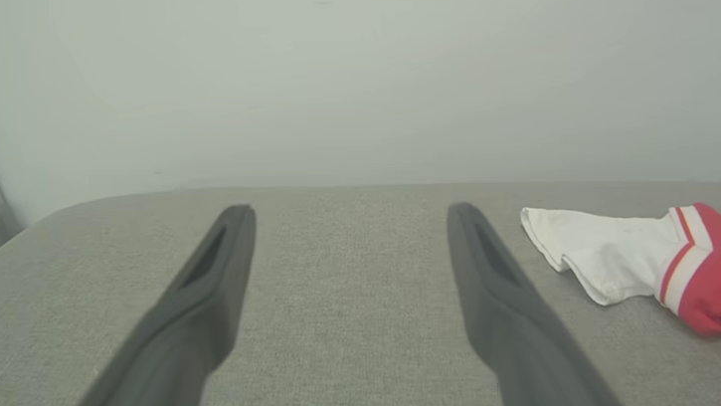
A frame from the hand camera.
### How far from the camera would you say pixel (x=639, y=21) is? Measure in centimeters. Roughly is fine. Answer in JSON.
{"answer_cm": 58}

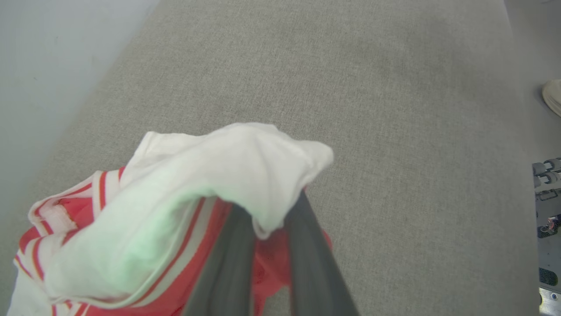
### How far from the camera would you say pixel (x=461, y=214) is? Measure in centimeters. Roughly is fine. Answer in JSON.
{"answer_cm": 18}

